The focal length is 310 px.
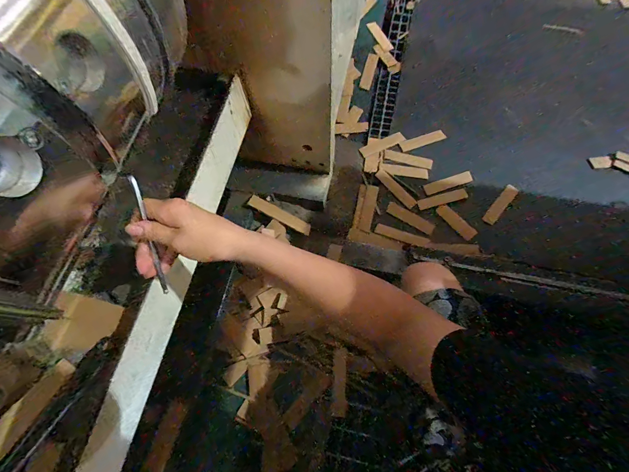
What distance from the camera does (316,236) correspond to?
896mm

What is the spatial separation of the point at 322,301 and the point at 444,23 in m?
0.998

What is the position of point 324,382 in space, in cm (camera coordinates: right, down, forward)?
(2.7, 39.0, 81.7)

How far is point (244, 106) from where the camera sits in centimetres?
64.4

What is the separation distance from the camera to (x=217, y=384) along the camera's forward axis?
78.7 centimetres

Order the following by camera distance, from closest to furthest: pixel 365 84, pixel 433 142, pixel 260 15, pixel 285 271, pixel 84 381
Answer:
pixel 285 271 < pixel 84 381 < pixel 260 15 < pixel 433 142 < pixel 365 84

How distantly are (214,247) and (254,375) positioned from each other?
0.605m

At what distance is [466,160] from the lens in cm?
100.3

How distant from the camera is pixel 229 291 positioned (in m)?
0.835

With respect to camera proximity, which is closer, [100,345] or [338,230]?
[100,345]

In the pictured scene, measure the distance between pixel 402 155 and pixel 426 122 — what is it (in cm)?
17.1

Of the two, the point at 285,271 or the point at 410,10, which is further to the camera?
the point at 410,10

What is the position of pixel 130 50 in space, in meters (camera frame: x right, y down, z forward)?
(-0.149, -0.150, 0.249)

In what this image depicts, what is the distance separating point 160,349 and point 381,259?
1.989 feet

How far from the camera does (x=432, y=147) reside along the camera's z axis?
1.091 metres

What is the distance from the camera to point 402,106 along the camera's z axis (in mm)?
1078

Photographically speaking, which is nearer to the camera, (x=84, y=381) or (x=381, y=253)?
(x=84, y=381)

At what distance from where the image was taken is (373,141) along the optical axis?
3.492 ft

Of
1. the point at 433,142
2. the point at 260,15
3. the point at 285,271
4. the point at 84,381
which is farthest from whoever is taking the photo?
the point at 433,142

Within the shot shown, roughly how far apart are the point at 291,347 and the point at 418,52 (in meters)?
1.113

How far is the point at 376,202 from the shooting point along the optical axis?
96.6cm

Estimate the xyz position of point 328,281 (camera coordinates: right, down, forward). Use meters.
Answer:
(0.017, 0.054, 0.368)

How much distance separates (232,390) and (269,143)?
0.644 m
